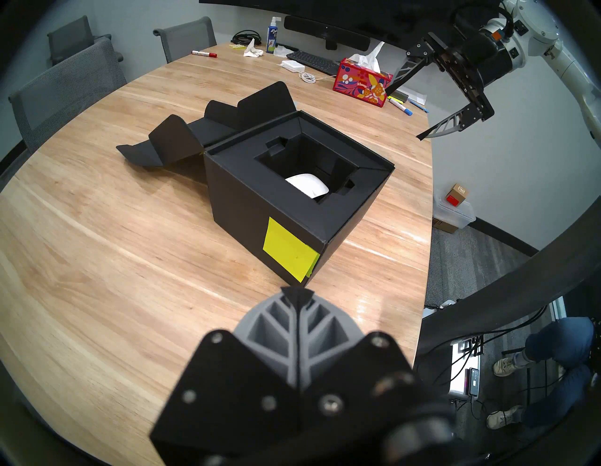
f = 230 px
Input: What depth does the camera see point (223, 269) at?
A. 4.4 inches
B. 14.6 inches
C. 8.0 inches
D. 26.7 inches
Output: B
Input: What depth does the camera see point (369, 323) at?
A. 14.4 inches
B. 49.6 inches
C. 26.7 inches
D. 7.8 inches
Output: A
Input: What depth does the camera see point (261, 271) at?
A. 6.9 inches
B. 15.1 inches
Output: B
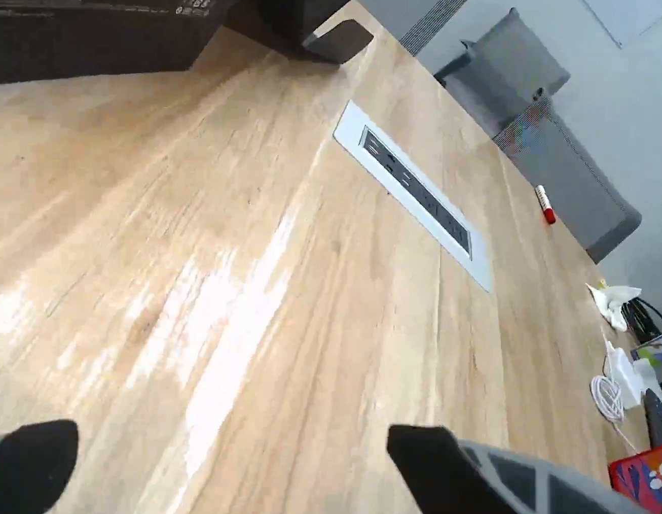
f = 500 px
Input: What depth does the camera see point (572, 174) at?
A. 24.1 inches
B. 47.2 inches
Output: B
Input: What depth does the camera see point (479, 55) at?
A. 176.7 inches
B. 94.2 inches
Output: B
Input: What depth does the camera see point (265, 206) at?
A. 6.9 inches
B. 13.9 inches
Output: B
